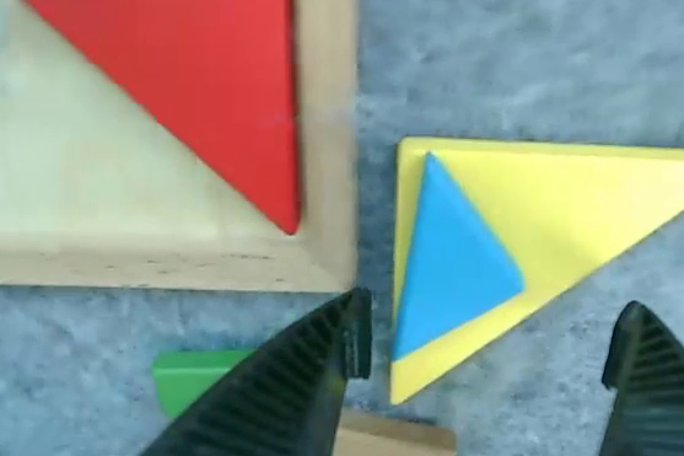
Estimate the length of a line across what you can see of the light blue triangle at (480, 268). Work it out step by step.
Real size ≈ 2.4 cm
Edges: (407, 255), (521, 276)
Size in the image = √((521 − 407)² + (276 − 255)²) = 116 px
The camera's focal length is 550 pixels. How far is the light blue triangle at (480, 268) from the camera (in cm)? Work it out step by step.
Distance = focal length × real size ÷ size in the image = 550 × 2.4 ÷ 116 = 11.4 cm
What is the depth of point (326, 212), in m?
0.116
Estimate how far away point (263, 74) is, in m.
0.103
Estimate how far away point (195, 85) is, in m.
0.104
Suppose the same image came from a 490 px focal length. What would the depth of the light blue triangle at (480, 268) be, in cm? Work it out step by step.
Distance = focal length × real size ÷ size in the image = 490 × 2.4 ÷ 116 = 10.1 cm
